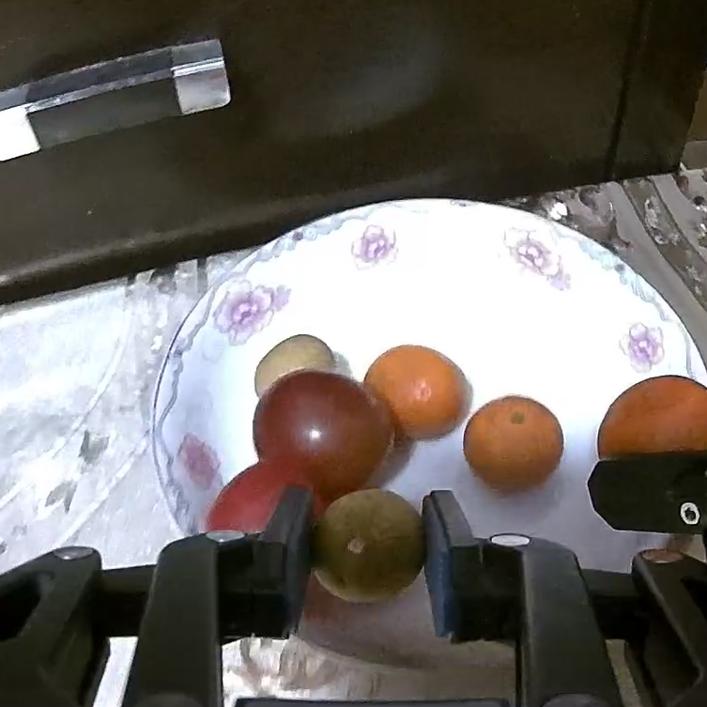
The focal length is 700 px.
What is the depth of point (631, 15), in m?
0.27
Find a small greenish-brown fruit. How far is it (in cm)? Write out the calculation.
Location: (370, 543)
Opposite edges: (367, 603), (370, 489)
Apparent span = sqrt((370 - 367)^2 + (603 - 489)^2) = 114 px
Physical span: about 2.3 cm
Distance = focal length * physical span / apparent span = 700 * 2.3 / 114 = 14.1 cm
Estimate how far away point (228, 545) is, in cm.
10.4
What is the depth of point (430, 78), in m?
0.27
